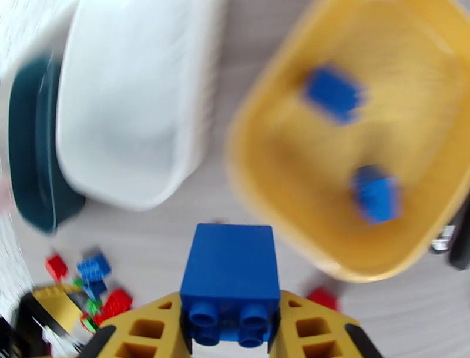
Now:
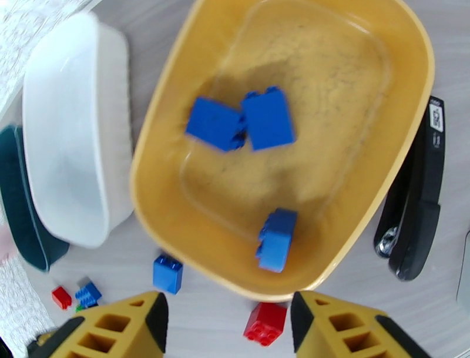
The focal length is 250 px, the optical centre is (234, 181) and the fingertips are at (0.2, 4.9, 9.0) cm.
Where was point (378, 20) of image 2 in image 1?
[461, 47]
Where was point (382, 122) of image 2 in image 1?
[457, 129]
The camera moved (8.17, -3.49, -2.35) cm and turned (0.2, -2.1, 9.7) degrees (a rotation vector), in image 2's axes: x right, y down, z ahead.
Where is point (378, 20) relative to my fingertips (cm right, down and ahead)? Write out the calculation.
In image 1: (461, 47)
Lens distortion: too large to triangulate
Estimated depth ≈ 13.4 cm
Right of the camera ≈ 11.3 cm
Down from the camera ≈ -12.6 cm
Offset = (right, down, depth) - fingertips = (11.3, -12.6, 13.4) - (0.2, 4.9, 9.0) = (11.1, -17.5, 4.4) cm
If I closed now, would that point be between the fingertips? no
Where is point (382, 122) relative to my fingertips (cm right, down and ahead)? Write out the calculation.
In image 1: (457, 129)
Lens distortion: too large to triangulate
Estimated depth ≈ 16.1 cm
Right of the camera ≈ 11.4 cm
Down from the camera ≈ -4.5 cm
Offset = (right, down, depth) - fingertips = (11.4, -4.5, 16.1) - (0.2, 4.9, 9.0) = (11.2, -9.4, 7.1) cm
If I closed now, would that point be between the fingertips? no
